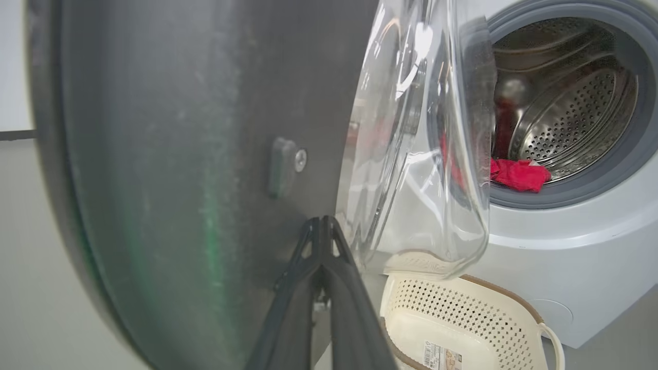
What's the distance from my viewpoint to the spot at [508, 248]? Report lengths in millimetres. about 475 millimetres
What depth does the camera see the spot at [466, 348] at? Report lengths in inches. about 20.1 inches
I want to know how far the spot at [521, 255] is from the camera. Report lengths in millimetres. about 469 millimetres
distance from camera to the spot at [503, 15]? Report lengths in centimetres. about 35.0 centimetres
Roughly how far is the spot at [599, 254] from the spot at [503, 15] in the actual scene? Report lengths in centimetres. about 42.5 centimetres
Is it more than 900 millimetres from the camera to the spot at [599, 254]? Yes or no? no
